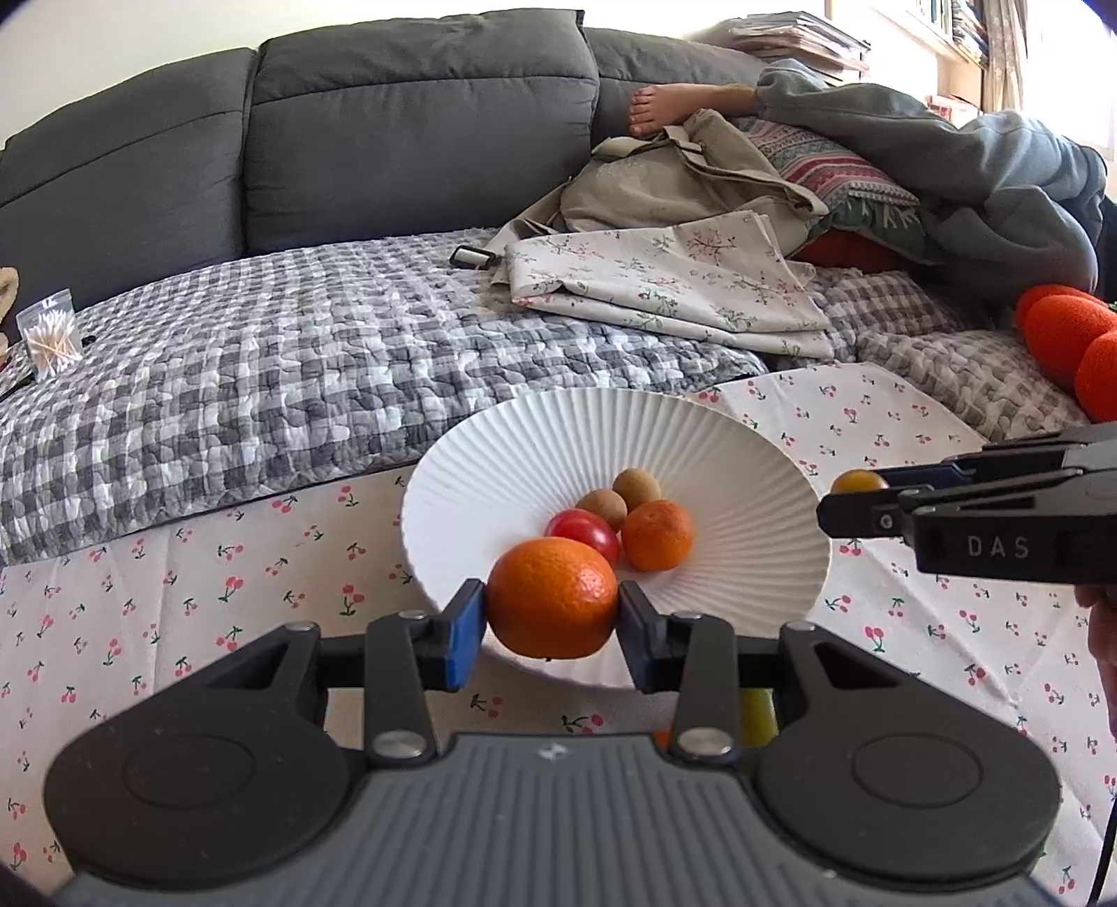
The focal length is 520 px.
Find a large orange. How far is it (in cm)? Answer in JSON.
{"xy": [552, 590], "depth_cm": 12.9}
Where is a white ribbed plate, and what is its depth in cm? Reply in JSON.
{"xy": [486, 489], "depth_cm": 28.1}
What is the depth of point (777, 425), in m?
0.368
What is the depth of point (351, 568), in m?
0.261
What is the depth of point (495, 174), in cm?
69.7
